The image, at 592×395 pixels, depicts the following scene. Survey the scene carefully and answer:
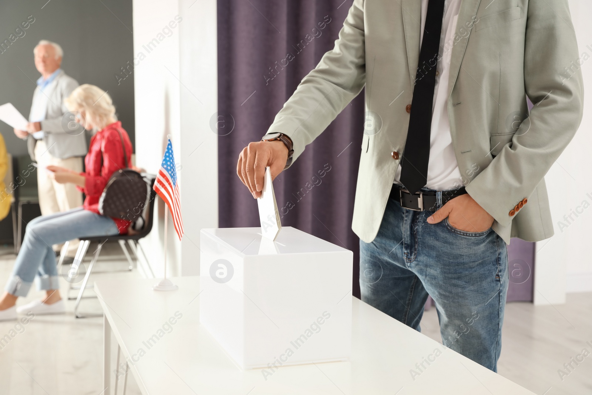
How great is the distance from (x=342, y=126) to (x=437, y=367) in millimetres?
1705

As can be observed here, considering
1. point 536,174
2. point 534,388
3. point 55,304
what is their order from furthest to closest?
point 55,304, point 534,388, point 536,174

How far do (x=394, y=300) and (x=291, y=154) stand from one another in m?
0.46

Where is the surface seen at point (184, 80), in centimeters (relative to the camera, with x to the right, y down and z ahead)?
(-53, -55, 229)

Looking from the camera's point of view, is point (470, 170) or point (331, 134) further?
point (331, 134)

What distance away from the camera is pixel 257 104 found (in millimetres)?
2254

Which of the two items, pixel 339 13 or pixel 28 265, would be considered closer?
pixel 339 13

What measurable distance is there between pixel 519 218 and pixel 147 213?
2.37 m

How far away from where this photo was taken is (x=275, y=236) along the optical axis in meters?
0.78

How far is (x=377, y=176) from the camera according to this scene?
43.2 inches

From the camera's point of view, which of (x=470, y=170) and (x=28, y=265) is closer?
(x=470, y=170)

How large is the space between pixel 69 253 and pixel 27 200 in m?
0.73

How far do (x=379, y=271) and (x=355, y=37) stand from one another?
546 millimetres

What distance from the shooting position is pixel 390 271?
3.67 ft

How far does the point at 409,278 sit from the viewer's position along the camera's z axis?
1.15 m

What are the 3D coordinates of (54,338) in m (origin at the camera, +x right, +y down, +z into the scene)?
(-1.22, 0.71, 2.45)

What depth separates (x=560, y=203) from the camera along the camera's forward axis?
3117 millimetres

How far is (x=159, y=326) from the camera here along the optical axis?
0.90 m

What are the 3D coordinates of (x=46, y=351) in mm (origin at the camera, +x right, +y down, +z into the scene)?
(-1180, 727, 2285)

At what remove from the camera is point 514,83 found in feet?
3.18

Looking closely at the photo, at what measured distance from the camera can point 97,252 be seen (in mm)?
2883

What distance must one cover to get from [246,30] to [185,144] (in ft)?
1.99

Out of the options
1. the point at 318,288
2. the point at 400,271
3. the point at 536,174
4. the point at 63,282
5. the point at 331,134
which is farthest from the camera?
the point at 63,282
